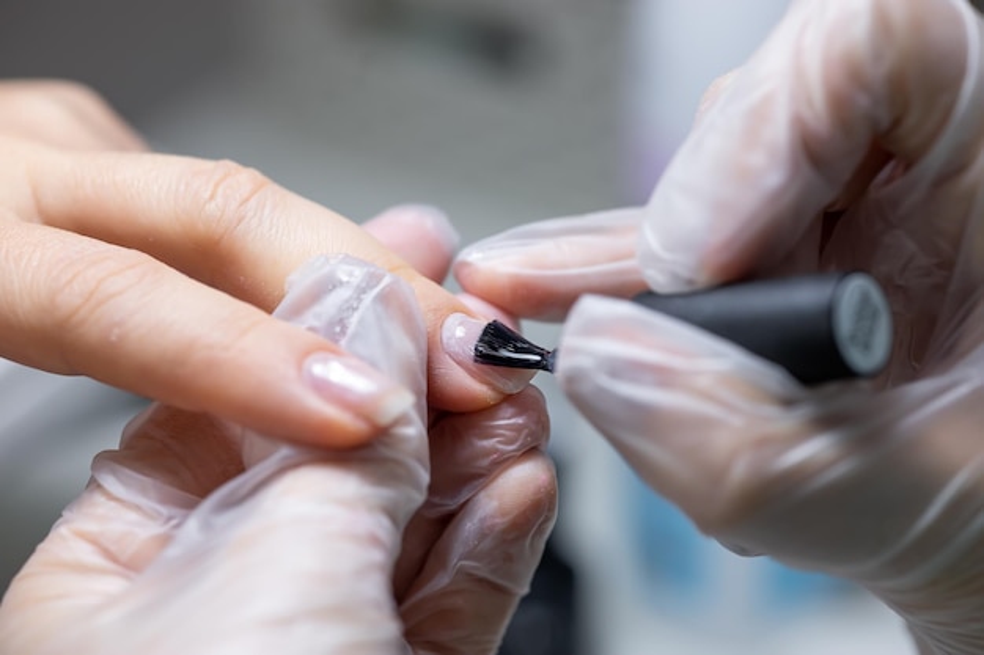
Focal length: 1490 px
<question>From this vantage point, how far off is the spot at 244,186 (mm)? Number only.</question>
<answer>275</answer>
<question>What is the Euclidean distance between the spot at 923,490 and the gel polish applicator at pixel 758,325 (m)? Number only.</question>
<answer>0.036</answer>
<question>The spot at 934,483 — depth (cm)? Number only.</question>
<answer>21.4</answer>
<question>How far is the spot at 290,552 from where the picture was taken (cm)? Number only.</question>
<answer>20.8</answer>
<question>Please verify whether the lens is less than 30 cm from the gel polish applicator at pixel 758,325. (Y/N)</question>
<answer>Y.</answer>
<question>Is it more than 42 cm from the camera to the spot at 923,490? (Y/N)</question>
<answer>N.</answer>
